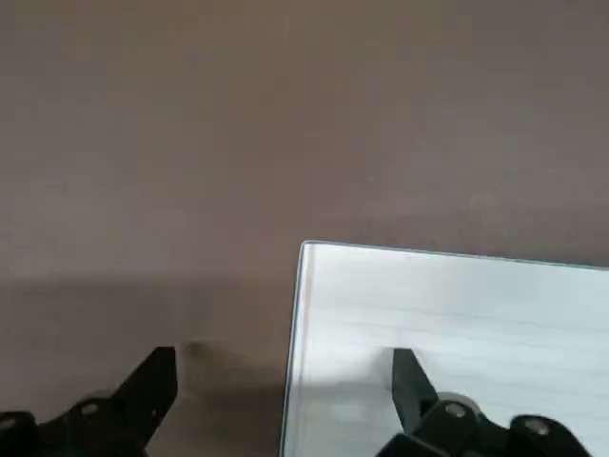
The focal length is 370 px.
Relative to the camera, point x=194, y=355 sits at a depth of 16 centimetres.
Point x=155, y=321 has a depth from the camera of 16 centimetres.
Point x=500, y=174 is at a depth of 16 centimetres.
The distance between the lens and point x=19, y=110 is 17 centimetres.
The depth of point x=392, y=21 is 17 centimetres.
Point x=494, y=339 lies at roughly 15 centimetres from the camera.
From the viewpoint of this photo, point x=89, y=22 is 17 centimetres away.
